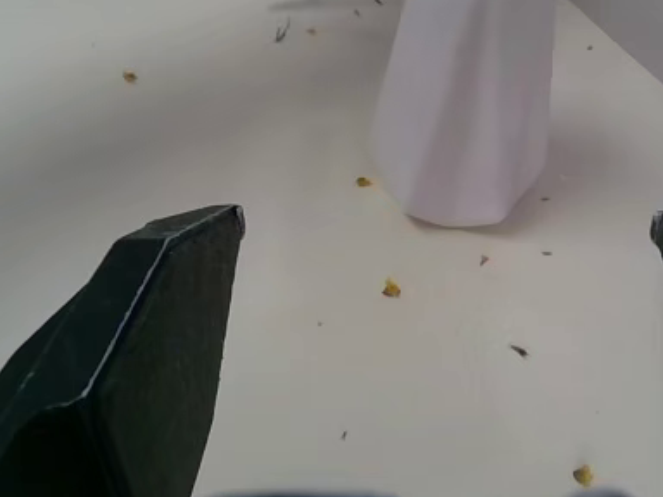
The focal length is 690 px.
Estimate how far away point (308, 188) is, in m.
0.317
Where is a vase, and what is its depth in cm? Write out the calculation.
Position in the image: (463, 104)
Endpoints: (395, 34), (552, 46)
Size in the image = sqrt((552 - 395)^2 + (46 - 34)^2) = 157 px
Actual size: about 6.0 cm
Depth = focal length * actual size / size in the image = 690 * 6.0 / 157 = 26.4 cm
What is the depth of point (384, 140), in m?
0.301
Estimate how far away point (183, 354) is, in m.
0.077
